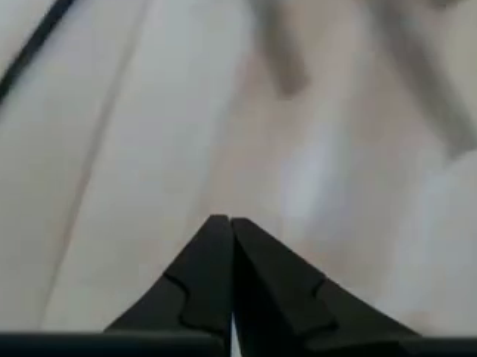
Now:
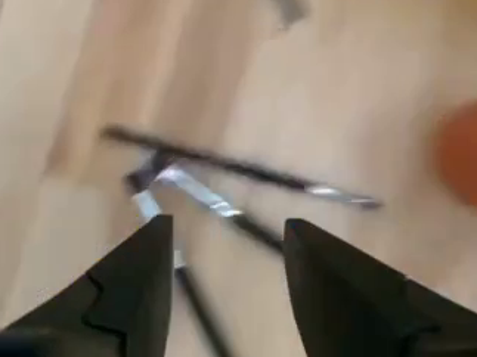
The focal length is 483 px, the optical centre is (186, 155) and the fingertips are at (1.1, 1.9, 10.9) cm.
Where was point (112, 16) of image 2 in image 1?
[243, 138]
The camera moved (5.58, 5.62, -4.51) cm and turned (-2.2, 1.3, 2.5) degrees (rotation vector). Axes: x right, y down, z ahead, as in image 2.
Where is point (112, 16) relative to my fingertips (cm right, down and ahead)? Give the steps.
Same point in image 1: (243, 138)
Lens distortion: small
Without the rotation = (243, 138) rotated by (2.2, -1.3, -2.5) degrees = (231, 117)
Shift in x = 231 - 112 = 119 px
Pixels from centre = 231 - 186 = 45 px
Depth = (focal length × move right - pixels from centre × move ahead) / shift = (483 × 5.58 - 45 × (-4.51)) / 119 = (2695.14 - (-202.95)) / 119 = 2898.09 / 119 = 24.4 cm
Right of the camera = (x - centre x) × depth / focal length = (112 - 186) × 24.4 / 483 = -3.7 cm
Down from the camera = (y - centre y) × depth / focal length = (16 - 155) × 24.4 / 483 = -7.0 cm
From the fingertips = (right, down, depth) - fingertips = (-3.7, -7.0, 24.4) - (1.1, 1.9, 10.9) = (-4.8, -8.9, 13.5) cm
Would the fingertips close on that exact spot? no
